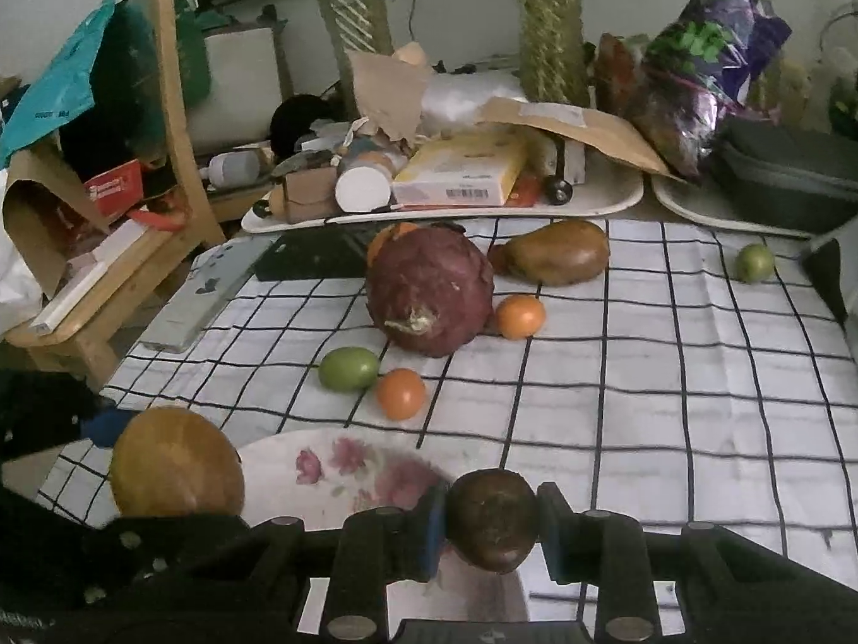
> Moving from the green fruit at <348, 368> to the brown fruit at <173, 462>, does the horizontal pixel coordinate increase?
No
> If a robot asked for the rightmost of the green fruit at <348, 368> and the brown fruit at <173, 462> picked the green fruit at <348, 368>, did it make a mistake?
No
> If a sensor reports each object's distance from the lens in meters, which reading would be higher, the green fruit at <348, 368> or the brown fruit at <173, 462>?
The green fruit
